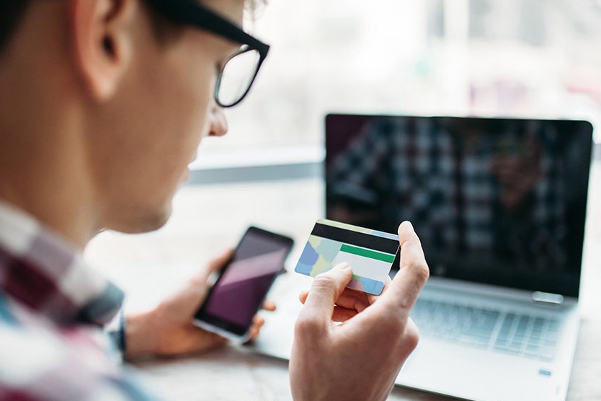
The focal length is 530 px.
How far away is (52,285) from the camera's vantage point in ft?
1.33

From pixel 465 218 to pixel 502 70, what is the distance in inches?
28.0

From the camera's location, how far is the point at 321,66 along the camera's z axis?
1435 millimetres

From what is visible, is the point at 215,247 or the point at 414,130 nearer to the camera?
the point at 414,130

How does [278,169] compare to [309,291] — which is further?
[278,169]

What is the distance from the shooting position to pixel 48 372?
32 cm

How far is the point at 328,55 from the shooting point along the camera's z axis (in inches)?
56.0

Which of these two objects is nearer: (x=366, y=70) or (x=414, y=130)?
(x=414, y=130)

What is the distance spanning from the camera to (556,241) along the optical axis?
2.86ft

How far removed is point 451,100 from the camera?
4.93ft

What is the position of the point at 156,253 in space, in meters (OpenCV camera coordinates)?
(-0.34, 0.12, 1.24)

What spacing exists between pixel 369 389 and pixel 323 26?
1073mm

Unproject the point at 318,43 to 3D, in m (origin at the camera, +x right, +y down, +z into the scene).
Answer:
(0.05, -0.42, 1.41)

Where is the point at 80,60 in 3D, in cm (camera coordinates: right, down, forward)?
(-16, -10, 39)

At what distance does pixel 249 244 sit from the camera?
903 millimetres

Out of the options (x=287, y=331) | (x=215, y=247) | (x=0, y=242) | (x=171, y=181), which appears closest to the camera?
(x=0, y=242)

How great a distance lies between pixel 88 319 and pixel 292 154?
1.04 m

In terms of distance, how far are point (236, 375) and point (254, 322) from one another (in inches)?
3.5

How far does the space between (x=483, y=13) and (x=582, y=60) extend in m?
0.32

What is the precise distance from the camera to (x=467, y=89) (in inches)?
58.8

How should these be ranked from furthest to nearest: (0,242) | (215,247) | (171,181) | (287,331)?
1. (215,247)
2. (287,331)
3. (171,181)
4. (0,242)

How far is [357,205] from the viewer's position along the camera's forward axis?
1026mm

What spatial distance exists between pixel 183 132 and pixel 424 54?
3.63ft
